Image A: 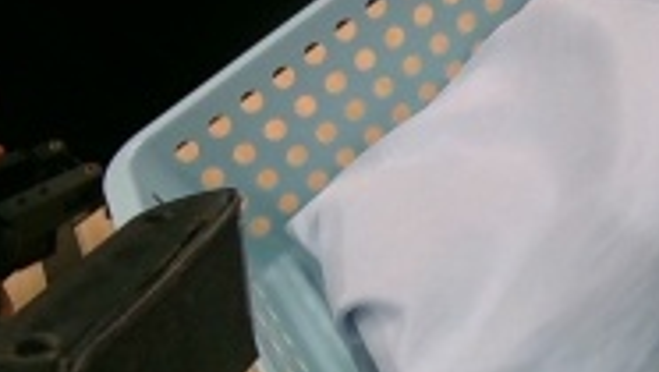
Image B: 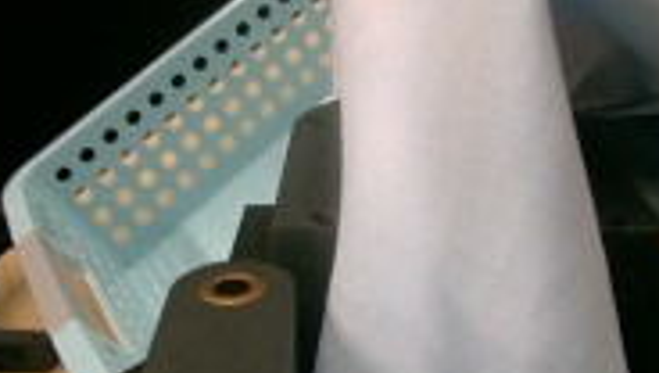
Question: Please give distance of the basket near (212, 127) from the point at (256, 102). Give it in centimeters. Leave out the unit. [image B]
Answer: 2.8

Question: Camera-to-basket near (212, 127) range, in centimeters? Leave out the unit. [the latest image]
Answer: 43.2

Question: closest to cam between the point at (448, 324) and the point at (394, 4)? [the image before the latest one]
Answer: point at (448, 324)

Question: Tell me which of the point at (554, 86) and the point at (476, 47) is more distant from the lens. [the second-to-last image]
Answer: point at (476, 47)

